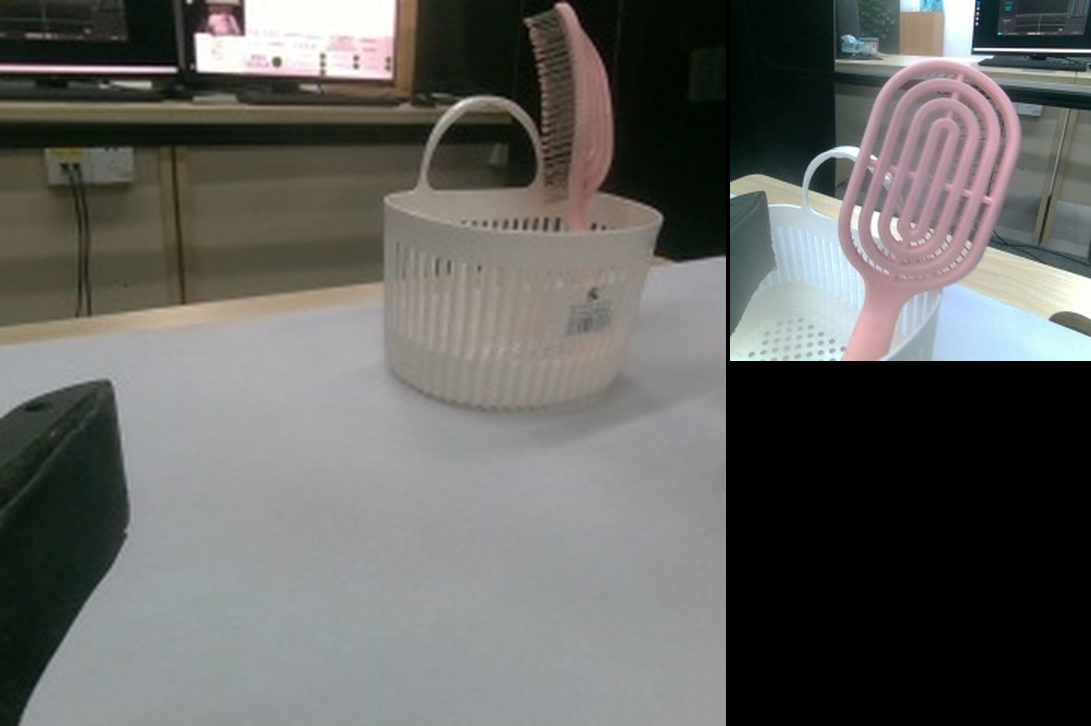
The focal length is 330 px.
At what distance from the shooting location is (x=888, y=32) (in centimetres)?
323.3

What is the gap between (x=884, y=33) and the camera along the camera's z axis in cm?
320.1

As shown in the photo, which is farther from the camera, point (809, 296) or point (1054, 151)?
point (1054, 151)

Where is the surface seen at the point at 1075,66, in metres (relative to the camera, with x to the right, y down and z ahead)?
(0.653, -0.451, 1.313)

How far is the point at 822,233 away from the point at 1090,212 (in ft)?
4.468

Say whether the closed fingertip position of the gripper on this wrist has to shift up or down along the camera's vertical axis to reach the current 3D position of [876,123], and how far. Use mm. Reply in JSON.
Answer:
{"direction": "up", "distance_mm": 33}

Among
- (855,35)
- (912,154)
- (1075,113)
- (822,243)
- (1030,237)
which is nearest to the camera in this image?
(912,154)

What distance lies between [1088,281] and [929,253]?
27.3cm

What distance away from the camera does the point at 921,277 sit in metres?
0.169

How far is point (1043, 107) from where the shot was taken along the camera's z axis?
48.43 inches

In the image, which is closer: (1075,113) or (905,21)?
(1075,113)

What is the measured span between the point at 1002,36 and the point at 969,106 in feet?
5.142

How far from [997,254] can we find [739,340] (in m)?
0.280

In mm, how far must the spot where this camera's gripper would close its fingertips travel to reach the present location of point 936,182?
48

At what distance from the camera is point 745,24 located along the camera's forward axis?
4.002 ft

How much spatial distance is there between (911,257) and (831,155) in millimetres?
85

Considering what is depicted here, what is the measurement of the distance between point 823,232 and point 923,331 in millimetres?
114

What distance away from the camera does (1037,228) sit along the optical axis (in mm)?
1442

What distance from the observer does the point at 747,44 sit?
125.1cm

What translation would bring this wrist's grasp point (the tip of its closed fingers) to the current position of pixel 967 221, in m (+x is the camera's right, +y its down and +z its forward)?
(0.022, 0.014, 0.046)

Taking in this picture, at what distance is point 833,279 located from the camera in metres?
0.253

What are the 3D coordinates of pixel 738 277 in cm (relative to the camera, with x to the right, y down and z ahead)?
(-3.6, 2.0, 6.7)

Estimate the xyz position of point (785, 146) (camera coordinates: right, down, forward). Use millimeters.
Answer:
(-556, -150, 1426)

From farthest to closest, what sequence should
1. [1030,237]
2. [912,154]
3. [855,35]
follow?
[855,35] → [1030,237] → [912,154]

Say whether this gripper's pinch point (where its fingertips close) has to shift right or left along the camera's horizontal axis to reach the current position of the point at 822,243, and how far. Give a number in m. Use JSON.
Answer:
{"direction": "left", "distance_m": 0.070}

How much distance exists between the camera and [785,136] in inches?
55.24

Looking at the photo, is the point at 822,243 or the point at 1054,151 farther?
the point at 1054,151
